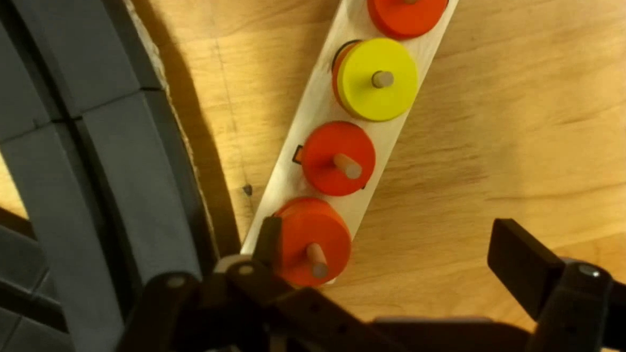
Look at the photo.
lens-to-pale peg board located at (286,179) distance	19.8 cm
lens-to-black curved track located at (137,141) distance	14.9 cm
lens-to-surface at (229,121) distance	20.1 cm
lens-to-surface at (11,331) distance	19.3 cm
lens-to-surface at (148,189) distance	15.5 cm
lens-to-surface at (591,9) distance	21.8 cm
range to the surface at (103,289)	16.1 cm
the surface at (438,59) distance from viewpoint	21.0 cm
